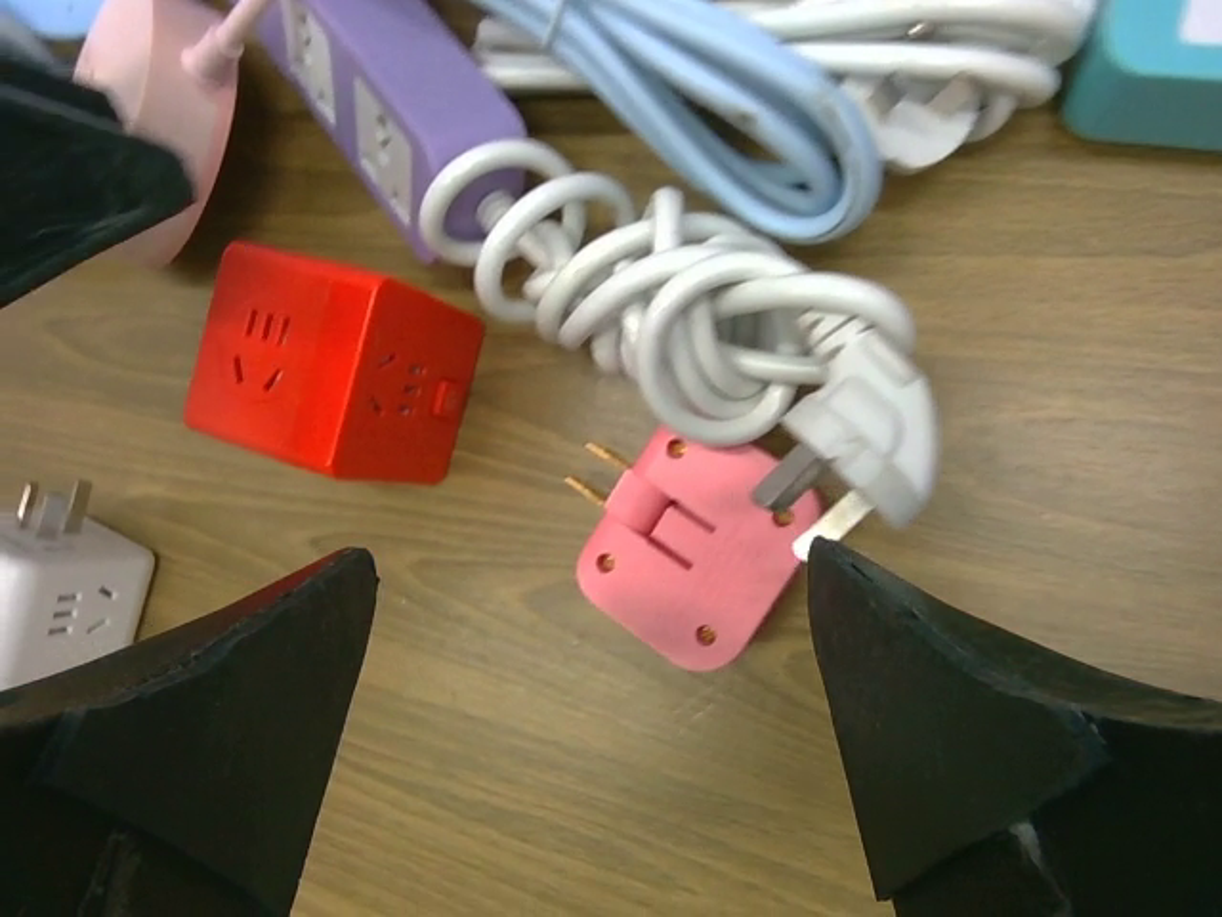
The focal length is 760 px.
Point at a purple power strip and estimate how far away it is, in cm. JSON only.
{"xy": [384, 62], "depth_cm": 21.7}
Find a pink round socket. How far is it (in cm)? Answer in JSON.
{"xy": [167, 106], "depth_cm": 24.4}
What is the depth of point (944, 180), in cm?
21.5
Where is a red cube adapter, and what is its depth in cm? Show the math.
Position in the image: (333, 371)
Edge pixels: (205, 334), (465, 404)
Size in the image = √((465 - 205)² + (404 - 334)²) = 269 px
True size ≈ 8.0 cm
Depth = focal length · true size / size in the image = 760 · 8.0 / 269 = 22.6 cm
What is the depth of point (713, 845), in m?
0.223
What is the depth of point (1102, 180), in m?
0.202
